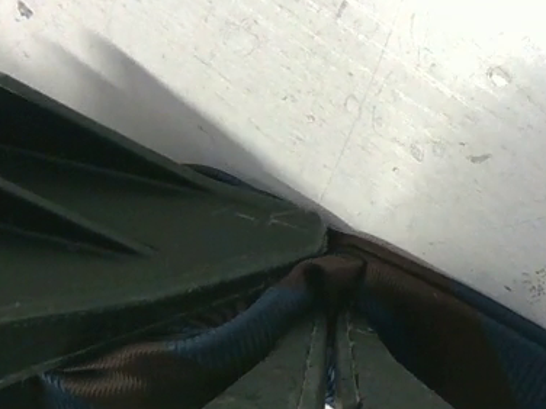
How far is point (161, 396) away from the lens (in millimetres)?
150

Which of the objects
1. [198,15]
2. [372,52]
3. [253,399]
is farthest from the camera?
[198,15]

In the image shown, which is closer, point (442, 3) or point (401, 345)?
point (442, 3)

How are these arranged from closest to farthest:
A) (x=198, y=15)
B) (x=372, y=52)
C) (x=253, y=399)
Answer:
(x=253, y=399)
(x=372, y=52)
(x=198, y=15)

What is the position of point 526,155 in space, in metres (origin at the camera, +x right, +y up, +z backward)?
(0.043, 0.008, -0.102)

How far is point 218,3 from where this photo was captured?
0.415 feet

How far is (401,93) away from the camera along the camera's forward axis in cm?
11.1

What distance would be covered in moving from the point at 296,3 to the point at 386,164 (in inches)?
1.34

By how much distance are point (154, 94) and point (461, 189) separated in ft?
0.25

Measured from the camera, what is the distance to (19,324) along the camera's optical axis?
107 millimetres

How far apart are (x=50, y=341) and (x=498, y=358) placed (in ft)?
0.28

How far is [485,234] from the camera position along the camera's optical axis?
0.382 feet

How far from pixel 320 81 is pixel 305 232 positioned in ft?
0.11

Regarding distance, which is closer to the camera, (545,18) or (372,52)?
(545,18)

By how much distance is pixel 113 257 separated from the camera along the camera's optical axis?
127 millimetres

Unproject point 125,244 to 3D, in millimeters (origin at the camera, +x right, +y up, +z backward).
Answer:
(-28, -8, -127)

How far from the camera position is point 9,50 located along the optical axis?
181 millimetres

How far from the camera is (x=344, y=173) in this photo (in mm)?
130

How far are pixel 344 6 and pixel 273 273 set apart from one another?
0.06 metres

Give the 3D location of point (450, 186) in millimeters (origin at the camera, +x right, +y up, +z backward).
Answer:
(33, 3, -115)

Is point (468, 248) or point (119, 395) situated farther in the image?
point (119, 395)

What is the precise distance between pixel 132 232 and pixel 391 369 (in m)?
0.06

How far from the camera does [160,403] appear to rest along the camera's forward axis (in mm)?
150
